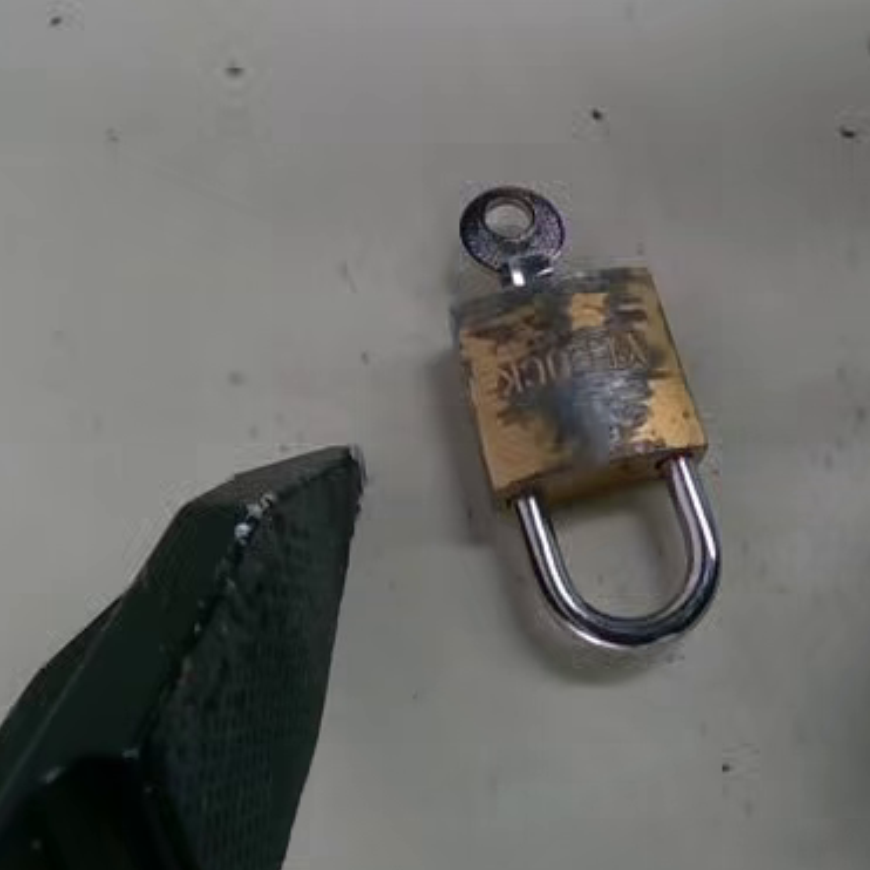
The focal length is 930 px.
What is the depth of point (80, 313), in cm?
11.7
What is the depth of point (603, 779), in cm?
9.6
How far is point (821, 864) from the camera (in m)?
0.094
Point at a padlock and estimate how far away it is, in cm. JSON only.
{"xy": [580, 395], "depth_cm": 9.9}
